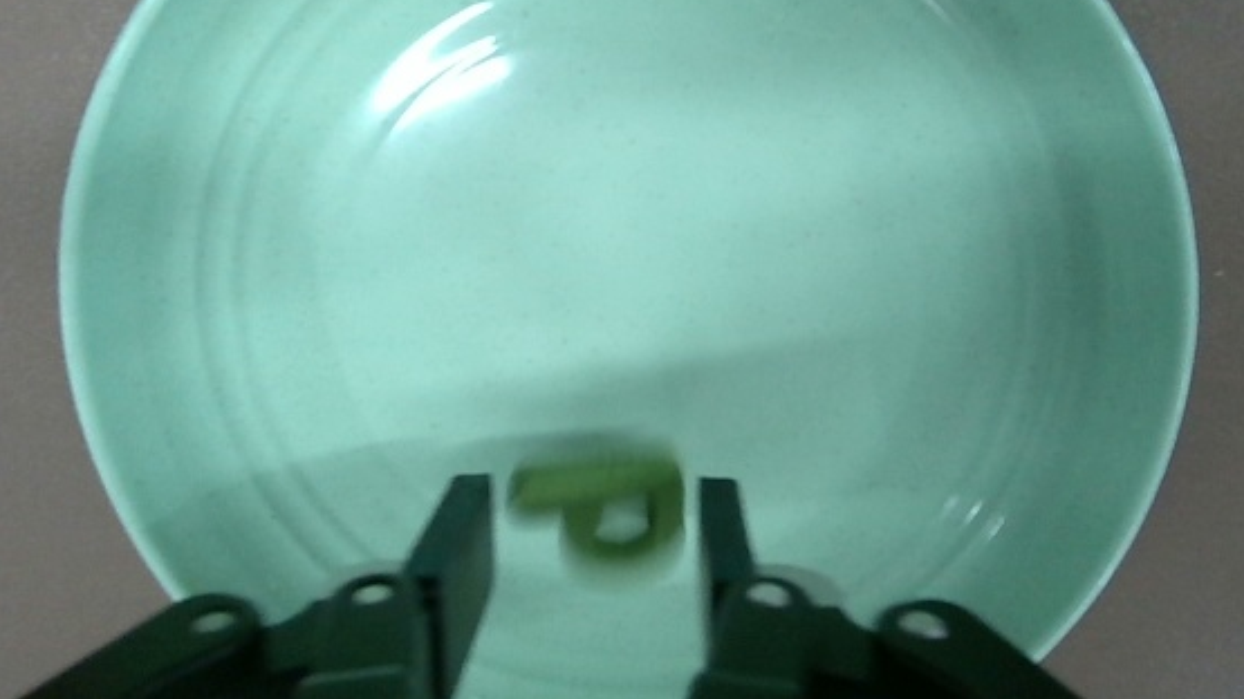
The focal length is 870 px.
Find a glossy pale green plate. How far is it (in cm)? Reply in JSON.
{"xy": [642, 95], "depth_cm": 16.4}
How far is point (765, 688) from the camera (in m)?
0.091
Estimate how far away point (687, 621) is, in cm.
19.0
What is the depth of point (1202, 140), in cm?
17.0
